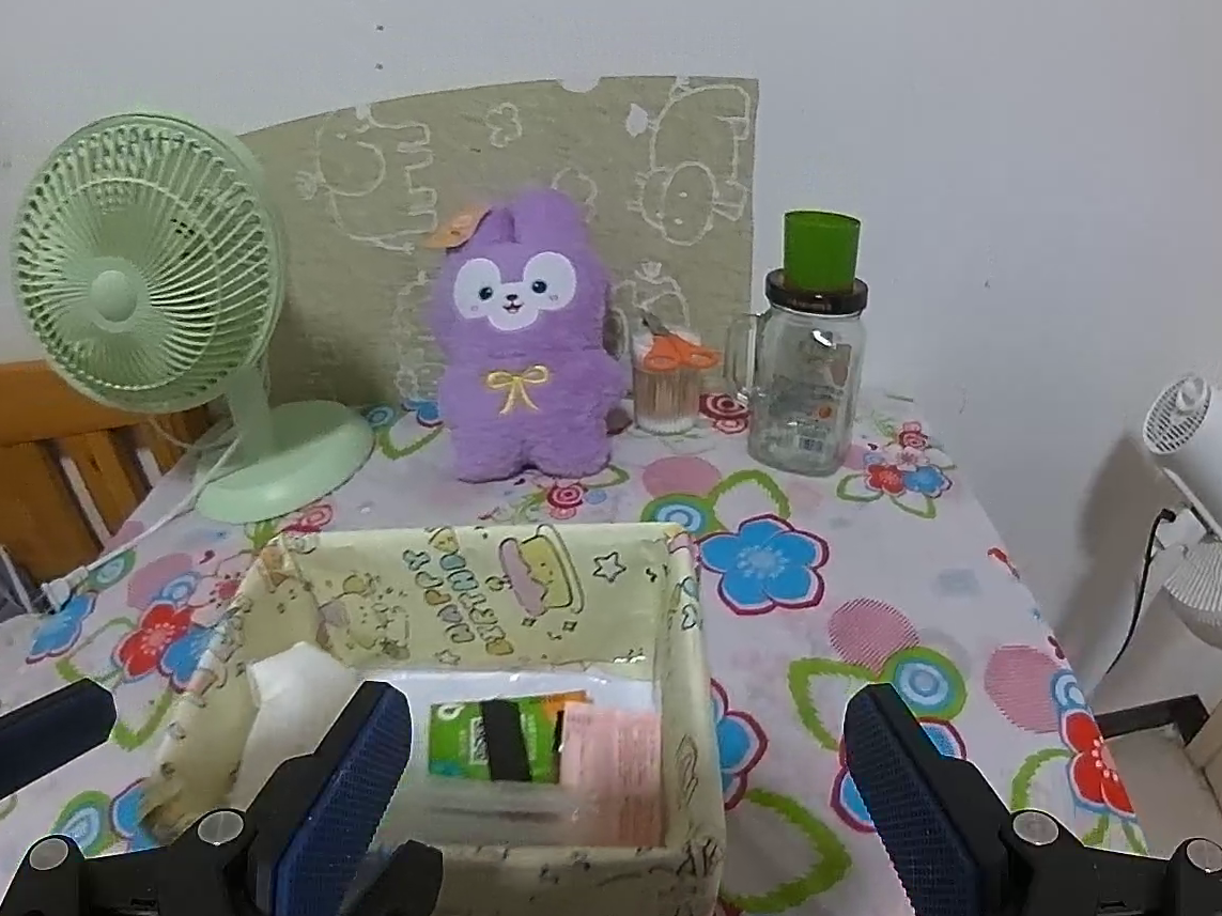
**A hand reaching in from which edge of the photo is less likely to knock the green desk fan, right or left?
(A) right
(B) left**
(A) right

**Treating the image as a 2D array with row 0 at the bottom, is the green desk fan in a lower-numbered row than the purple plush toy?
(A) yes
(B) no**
(B) no

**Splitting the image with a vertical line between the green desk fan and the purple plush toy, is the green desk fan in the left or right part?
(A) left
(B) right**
(A) left

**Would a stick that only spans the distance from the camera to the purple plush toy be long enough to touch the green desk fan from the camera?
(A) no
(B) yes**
(B) yes

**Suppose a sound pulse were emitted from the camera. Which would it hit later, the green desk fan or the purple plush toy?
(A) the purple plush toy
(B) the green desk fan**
(A) the purple plush toy

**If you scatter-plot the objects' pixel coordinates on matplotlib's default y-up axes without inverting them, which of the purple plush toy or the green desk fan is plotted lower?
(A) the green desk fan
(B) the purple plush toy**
(A) the green desk fan

